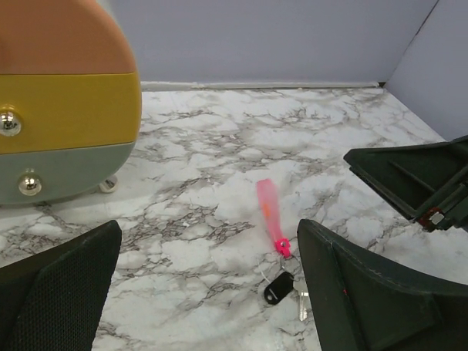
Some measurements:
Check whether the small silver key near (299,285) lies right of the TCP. yes
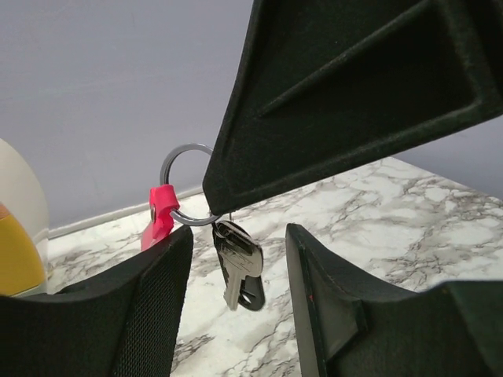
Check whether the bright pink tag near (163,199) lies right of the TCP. no
